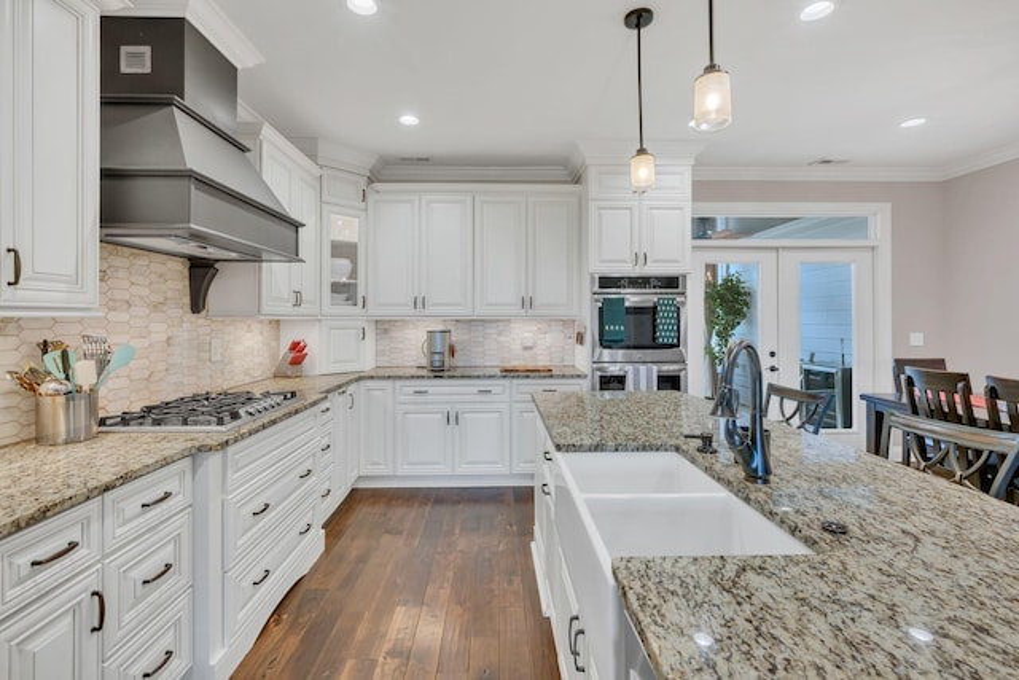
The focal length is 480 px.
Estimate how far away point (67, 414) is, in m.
1.666
